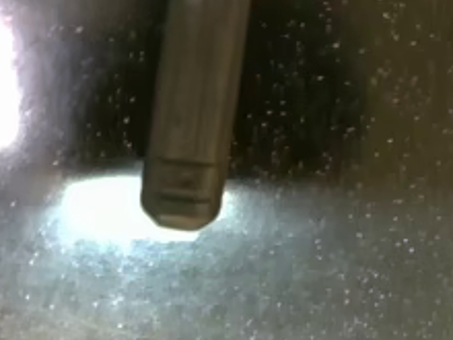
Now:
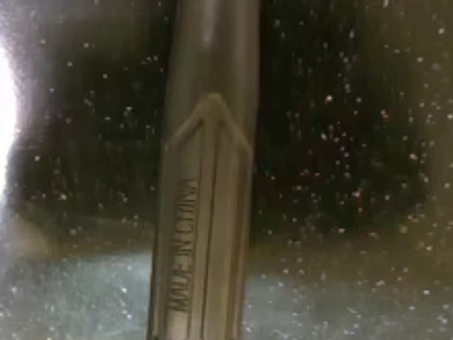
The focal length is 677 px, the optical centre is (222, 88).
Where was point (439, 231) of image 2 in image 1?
[405, 87]
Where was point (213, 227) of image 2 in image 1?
[212, 52]
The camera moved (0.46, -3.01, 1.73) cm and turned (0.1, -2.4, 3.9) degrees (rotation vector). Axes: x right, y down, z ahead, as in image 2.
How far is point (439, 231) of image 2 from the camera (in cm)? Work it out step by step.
In image 1: (405, 87)
Lens distortion: small
Corrected for the turn = (405, 87) rotated by (-0.1, 2.4, -3.9) degrees = (435, 75)
Shift in y = 75 - 231 = -156 px
Pixels from centre = 75 - 88 = -13 px
Depth = (focal length * move down - pixels from centre * move ahead) / shift = (677 * (-3.01) - (-13) * 1.73) / (-156) = (-2037.77 - (-22.49)) / (-156) = -2015.28 / (-156) = 12.9 cm
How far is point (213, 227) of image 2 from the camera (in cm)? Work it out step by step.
In image 1: (212, 52)
Lens distortion: small
Corrected for the turn = (212, 52) rotated by (-0.1, 2.4, -3.9) degrees = (238, 53)
Shift in y = 53 - 227 = -174 px
Pixels from centre = 53 - 88 = -35 px
Depth = (focal length * move down - pixels from centre * move ahead) / shift = (677 * (-3.01) - (-35) * 1.73) / (-174) = (-2037.77 - (-60.55)) / (-174) = -1977.22 / (-174) = 11.4 cm
